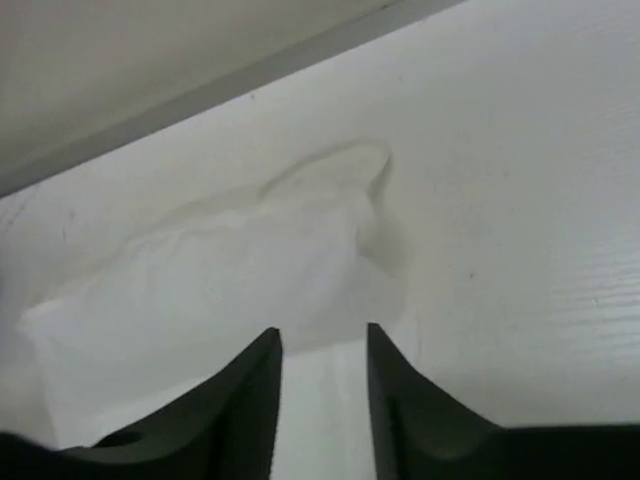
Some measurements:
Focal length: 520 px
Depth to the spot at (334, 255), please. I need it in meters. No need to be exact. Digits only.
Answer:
0.32
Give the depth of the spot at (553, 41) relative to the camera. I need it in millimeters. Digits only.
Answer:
278
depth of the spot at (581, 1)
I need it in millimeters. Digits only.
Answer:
274
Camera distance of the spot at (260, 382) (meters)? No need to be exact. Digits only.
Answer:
0.11
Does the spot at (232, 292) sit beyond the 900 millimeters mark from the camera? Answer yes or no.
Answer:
no
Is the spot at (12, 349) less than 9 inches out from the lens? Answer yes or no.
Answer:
no
